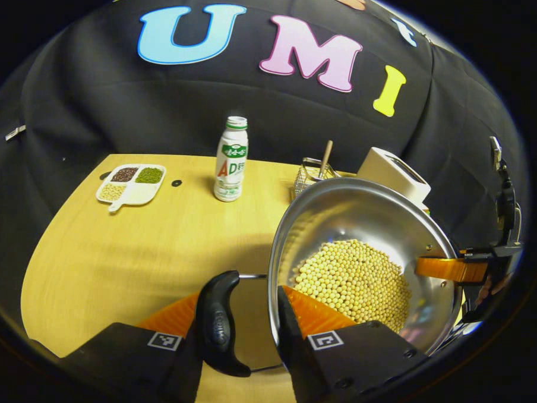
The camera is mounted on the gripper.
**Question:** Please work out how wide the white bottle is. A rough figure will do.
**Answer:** Close to 59 millimeters.

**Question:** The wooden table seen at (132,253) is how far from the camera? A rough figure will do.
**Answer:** The camera is 288 millimeters from the wooden table.

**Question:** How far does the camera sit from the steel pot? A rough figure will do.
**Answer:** Estimated at 223 millimeters.

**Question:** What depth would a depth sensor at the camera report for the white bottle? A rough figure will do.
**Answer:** Somewhere near 357 millimeters.

